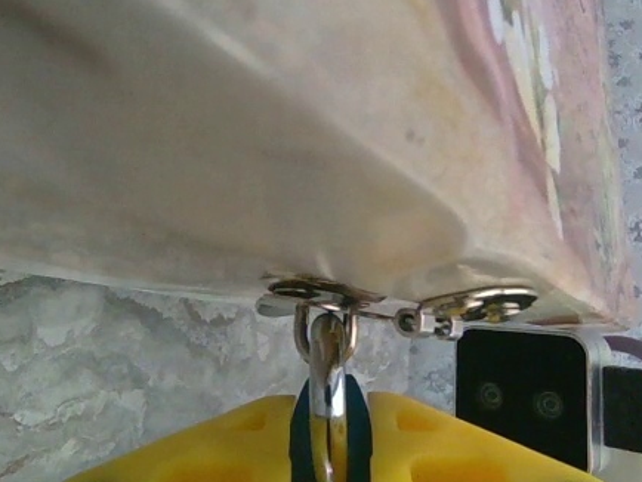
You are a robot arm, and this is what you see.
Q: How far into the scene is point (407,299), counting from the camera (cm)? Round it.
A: The depth is 8 centimeters.
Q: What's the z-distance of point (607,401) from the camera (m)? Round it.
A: Maybe 0.15 meters.
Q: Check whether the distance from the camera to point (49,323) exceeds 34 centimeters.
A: no
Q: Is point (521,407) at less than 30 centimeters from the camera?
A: yes
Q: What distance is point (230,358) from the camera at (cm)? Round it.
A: 25 centimeters.
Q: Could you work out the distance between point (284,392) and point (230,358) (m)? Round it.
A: Straight line: 0.07 meters.
